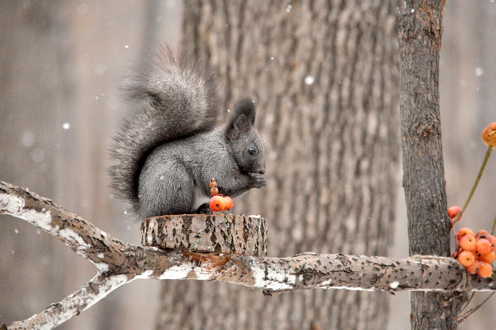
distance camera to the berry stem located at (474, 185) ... 91 cm
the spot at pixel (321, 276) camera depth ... 87 cm
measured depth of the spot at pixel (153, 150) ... 88 cm
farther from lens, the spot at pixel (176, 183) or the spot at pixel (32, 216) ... the spot at pixel (176, 183)
